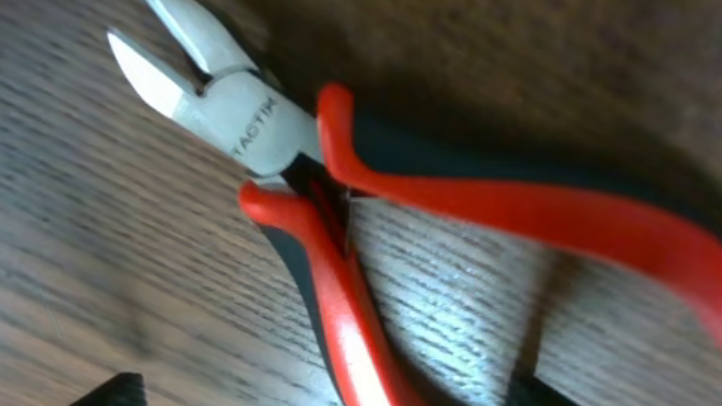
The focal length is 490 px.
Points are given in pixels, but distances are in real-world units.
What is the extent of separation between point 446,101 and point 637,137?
0.029 m

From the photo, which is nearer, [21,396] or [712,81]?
[712,81]

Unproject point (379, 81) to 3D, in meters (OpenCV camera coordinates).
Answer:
(0.003, -0.018, 0.075)

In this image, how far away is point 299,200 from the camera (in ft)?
0.234

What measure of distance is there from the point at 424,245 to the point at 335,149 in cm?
2.9

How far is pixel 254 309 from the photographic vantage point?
9.4cm

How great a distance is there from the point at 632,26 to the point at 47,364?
12.8cm

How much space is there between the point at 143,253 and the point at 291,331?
32 millimetres

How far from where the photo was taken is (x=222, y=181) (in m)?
0.083

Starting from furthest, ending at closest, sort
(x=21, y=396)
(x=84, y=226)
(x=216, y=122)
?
1. (x=21, y=396)
2. (x=84, y=226)
3. (x=216, y=122)

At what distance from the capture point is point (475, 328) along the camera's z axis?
9.3cm

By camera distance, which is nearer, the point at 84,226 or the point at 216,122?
the point at 216,122

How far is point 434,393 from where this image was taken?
0.331 feet

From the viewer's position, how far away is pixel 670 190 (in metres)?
0.080

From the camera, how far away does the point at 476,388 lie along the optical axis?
0.100 metres

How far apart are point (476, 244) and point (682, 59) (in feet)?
0.130

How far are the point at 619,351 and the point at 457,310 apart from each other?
0.032 m

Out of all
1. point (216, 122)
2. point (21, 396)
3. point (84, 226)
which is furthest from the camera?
point (21, 396)

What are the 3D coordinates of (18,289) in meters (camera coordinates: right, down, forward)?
(-0.071, 0.018, 0.094)

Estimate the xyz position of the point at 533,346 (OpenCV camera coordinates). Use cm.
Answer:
(3.3, 2.8, 9.5)

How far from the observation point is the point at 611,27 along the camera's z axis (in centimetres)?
7.0

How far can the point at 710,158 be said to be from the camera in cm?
7.8
